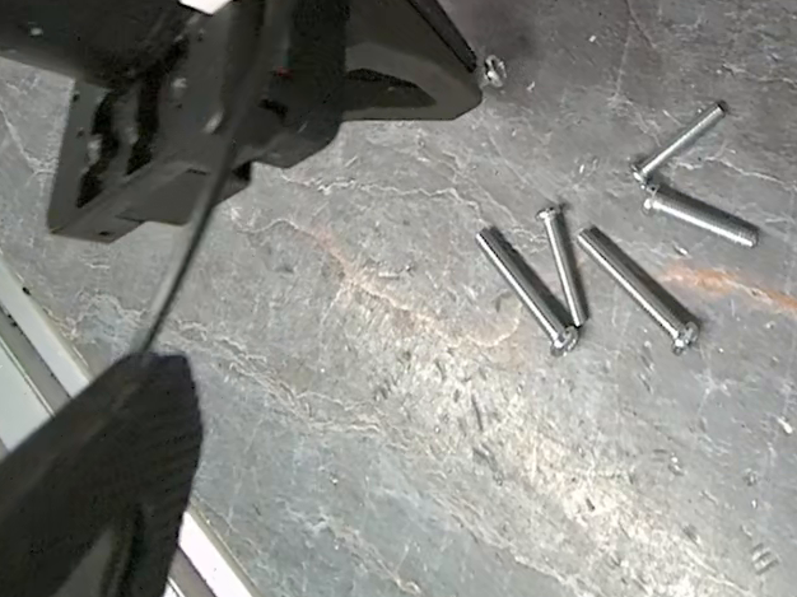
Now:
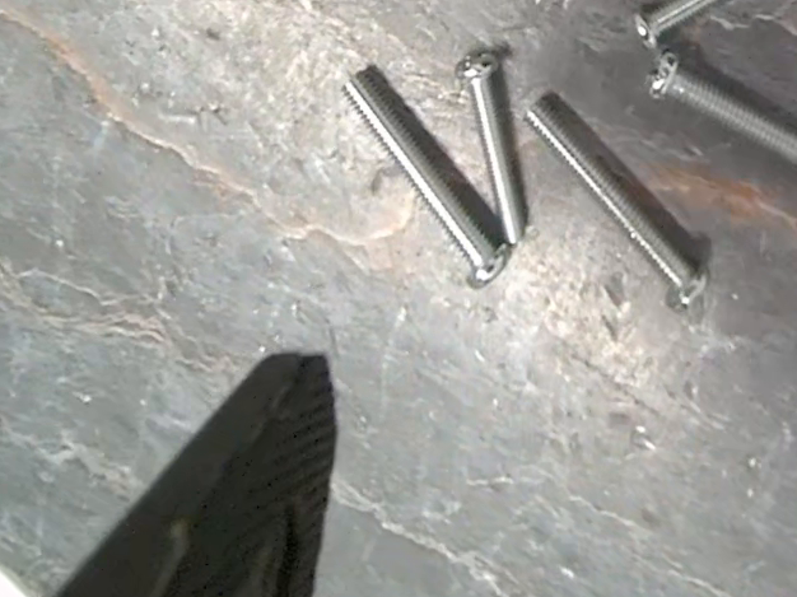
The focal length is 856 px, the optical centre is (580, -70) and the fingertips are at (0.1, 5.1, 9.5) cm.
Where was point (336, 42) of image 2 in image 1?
[473, 215]
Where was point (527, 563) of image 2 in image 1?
[612, 580]
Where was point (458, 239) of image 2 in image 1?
[548, 332]
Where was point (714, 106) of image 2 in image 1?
[686, 216]
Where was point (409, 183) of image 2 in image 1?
[517, 299]
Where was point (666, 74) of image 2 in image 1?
[651, 198]
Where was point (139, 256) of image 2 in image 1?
[366, 373]
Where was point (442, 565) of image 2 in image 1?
[557, 588]
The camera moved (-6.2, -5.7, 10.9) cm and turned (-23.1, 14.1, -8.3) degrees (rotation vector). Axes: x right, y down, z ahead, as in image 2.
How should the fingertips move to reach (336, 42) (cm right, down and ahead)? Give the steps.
Same point in image 1: (473, 215)
Lens distortion: small, but non-square pixels can throw off triangulation
Estimated depth ~ 16.5 cm
Right of the camera ~ -4.7 cm
Down from the camera ~ 2.0 cm
From the fingertips = (right, down, depth) - fingertips = (-4.7, 2.0, 16.5) - (0.1, 5.1, 9.5) = (-4.8, -3.1, 7.0) cm
Between the fingers? no
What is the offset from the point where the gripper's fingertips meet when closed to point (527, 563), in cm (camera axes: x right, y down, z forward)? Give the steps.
Same point in image 1: (612, 580)
Lens distortion: small
Corrected for the turn = (612, 580) rotated by (23.1, -14.1, 8.3) degrees = (352, 140)
Disparity in y = 140 - 563 = -423 px
Pixels from centre = 140 - (-70) = 210 px
Depth = (focal length * move down - pixels from centre * move ahead) / disparity = (856 * (-5.7) - 210 * 10.9) / (-423) = (-4879.2 - 2289) / (-423) = -7168.2 / (-423) = 16.9 cm
Right of the camera ~ -1.1 cm
Down from the camera ~ 11.7 cm
From the fingertips = (right, down, depth) - fingertips = (-1.1, 11.7, 16.9) - (0.1, 5.1, 9.5) = (-1.2, 6.6, 7.4) cm
Between the fingers? no
